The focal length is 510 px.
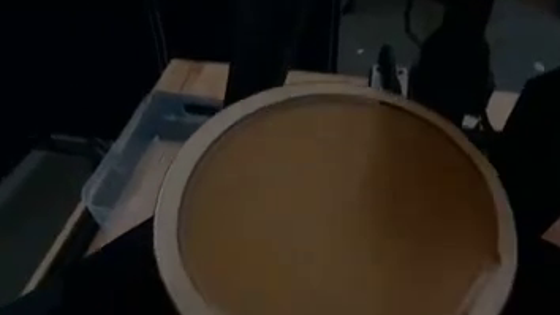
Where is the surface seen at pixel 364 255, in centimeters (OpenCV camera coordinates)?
(1.4, 1.6, 8.3)

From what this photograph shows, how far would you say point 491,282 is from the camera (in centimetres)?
7.9

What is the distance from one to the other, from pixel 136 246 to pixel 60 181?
74.50 inches

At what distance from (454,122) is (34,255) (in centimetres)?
142.1

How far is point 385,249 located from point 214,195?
0.03 meters

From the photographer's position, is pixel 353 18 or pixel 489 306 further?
pixel 353 18

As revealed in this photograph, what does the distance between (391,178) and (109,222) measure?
1.753ft

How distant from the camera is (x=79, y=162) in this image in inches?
74.40

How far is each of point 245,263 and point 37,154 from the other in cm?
206.6

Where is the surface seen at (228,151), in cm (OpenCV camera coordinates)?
(-0.9, -0.1, 9.0)

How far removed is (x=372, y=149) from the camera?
92 mm

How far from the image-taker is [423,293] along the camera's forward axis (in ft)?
0.26

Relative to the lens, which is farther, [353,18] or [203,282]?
[353,18]

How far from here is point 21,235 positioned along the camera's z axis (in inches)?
64.70

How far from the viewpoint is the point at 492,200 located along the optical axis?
0.09 metres

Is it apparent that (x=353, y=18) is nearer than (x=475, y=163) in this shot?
No

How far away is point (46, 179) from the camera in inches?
71.95

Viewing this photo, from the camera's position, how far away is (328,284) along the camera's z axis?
0.08 m

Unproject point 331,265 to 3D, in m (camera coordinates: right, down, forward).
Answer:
(0.008, 0.017, 0.081)

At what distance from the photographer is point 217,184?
0.287 ft
